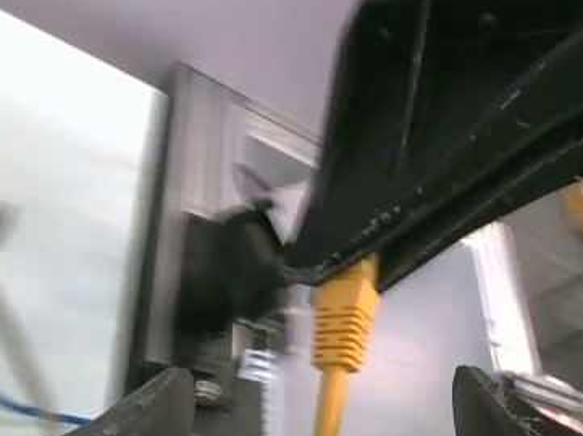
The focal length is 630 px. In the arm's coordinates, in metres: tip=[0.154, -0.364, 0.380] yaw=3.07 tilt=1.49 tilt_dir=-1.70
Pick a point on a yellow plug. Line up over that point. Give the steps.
Yellow plug: at (346, 299)
Where the gripper would land: (320, 383)
Gap right in the picture ≈ 0.004 m
Gap up in the picture ≈ 0.023 m
Picture right, in the arm's axes = (cos(yaw), sin(yaw)) = (cos(3.07), sin(3.07)) = (-0.997, 0.072)
Picture up, in the arm's axes = (-sin(yaw), cos(yaw)) = (-0.072, -0.997)
Move = gap right · picture right + gap up · picture up = 0.004 · (-0.997, 0.072) + 0.023 · (-0.072, -0.997) = (-0.006, -0.023) m
New position = tip + move = (0.154, -0.364) + (-0.006, -0.023) = (0.148, -0.387) m
Distance to move = √((-0.006)² + (-0.023)²) = 0.024 m
Lined up before moving (within 0.02 m)? 0.024 ≥ 0.02, so no
